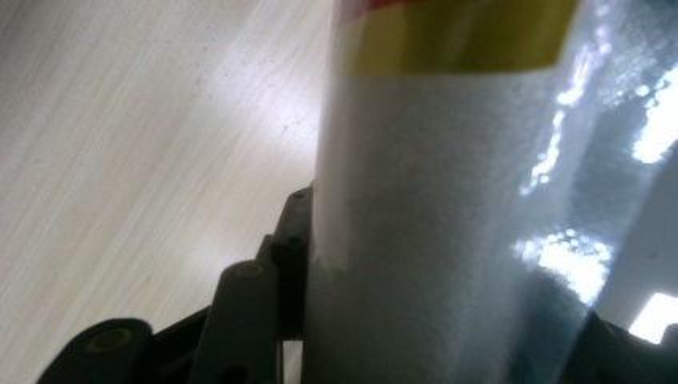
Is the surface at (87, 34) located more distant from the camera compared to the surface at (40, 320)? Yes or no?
No

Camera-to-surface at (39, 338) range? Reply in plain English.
Its depth is about 9.1 in.

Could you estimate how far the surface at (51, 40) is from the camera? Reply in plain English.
About 5.6 in from the camera.

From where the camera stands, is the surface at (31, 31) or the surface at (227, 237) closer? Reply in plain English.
Should be the surface at (31, 31).

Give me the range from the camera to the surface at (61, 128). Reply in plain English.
The camera is 6.5 in from the surface at (61, 128).

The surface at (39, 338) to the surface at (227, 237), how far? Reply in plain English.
Straight line: 7.0 in.

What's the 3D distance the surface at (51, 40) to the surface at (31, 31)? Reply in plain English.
Roughly 0.3 in in a straight line.

